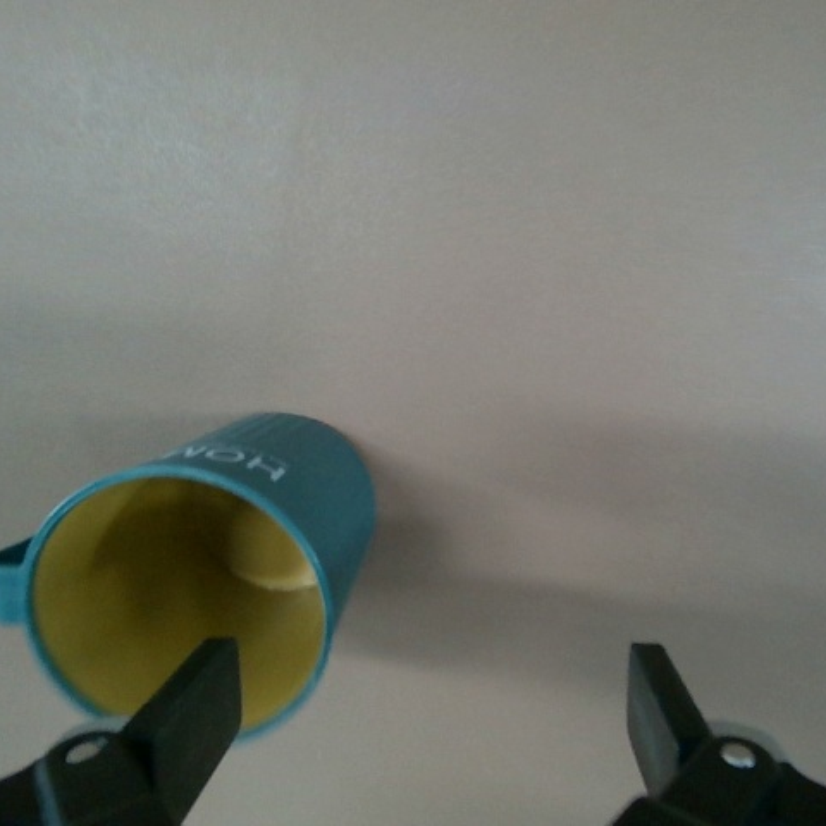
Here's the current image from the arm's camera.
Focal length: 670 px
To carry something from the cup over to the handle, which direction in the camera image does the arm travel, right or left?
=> left
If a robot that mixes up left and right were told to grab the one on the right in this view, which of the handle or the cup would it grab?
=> the handle
